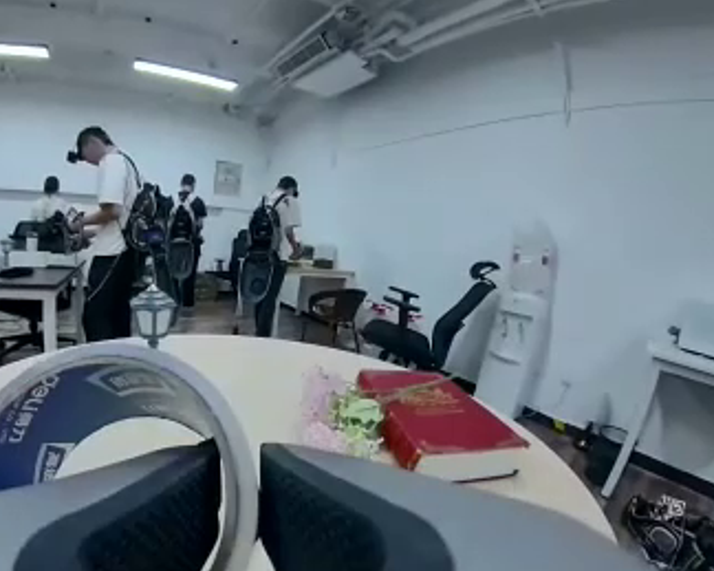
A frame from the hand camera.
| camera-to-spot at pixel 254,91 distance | 4.37 m |
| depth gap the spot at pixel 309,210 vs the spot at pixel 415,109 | 1.28 m |
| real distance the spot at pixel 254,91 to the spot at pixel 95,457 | 5.24 m |
